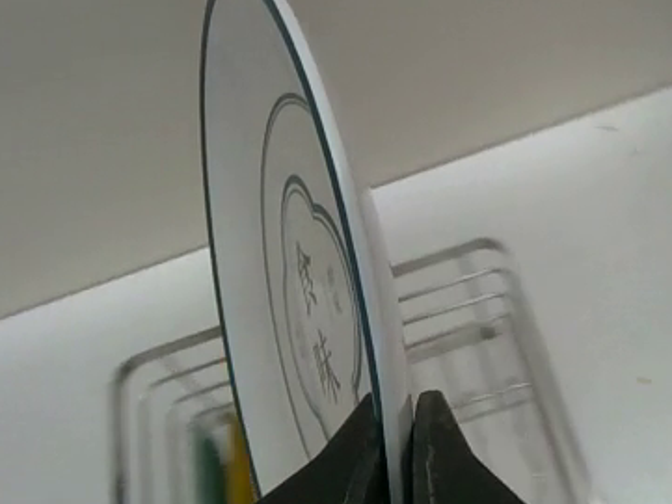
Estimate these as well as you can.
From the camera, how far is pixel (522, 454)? 20.9 in
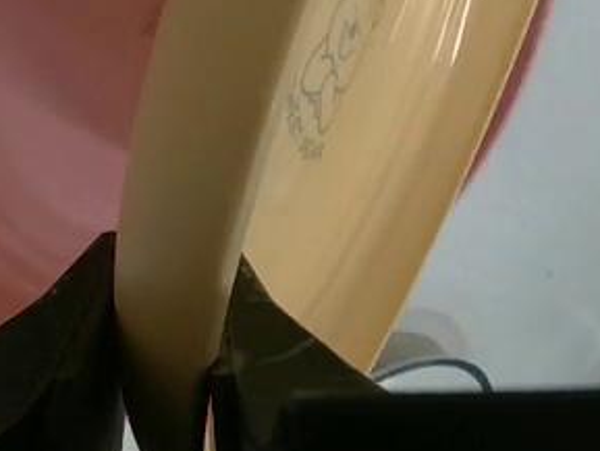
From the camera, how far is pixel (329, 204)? 9.0 in
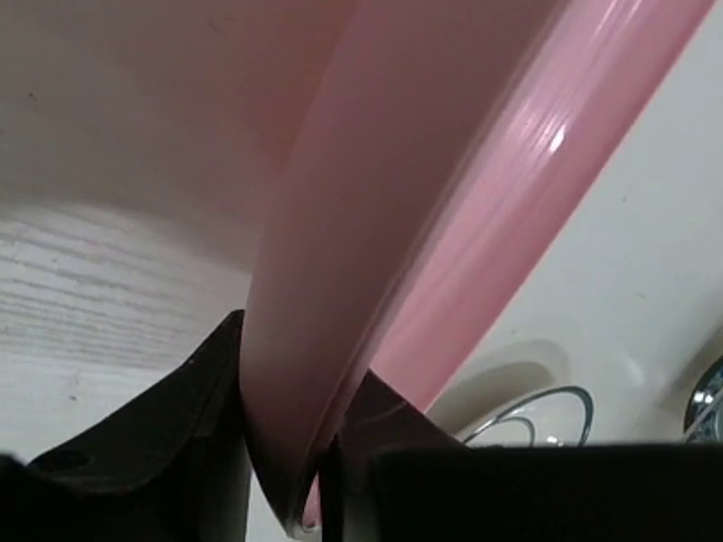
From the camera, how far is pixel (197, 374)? 4.1 in
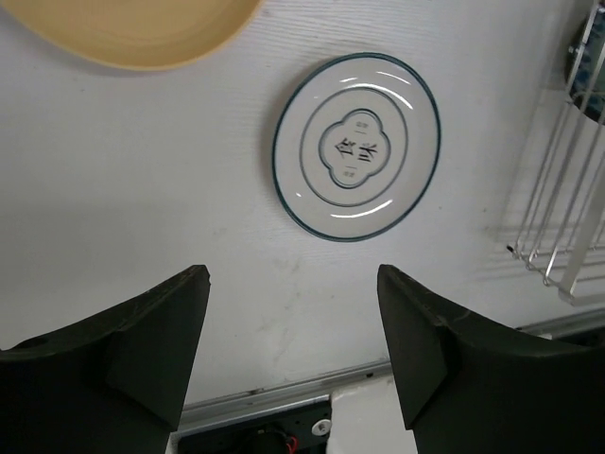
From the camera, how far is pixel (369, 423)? 21.4 in
